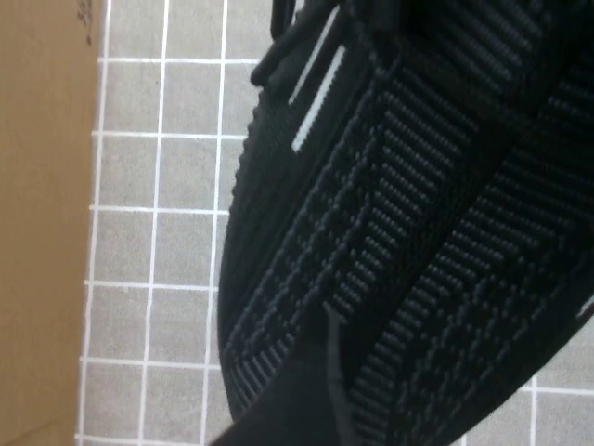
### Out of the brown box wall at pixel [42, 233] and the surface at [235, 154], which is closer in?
the brown box wall at pixel [42, 233]

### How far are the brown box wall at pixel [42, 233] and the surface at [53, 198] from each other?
around 0.9 inches

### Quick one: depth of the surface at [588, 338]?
around 12.8 inches

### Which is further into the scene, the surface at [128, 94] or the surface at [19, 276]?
the surface at [128, 94]

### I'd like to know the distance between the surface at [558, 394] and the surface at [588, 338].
around 1.4 inches

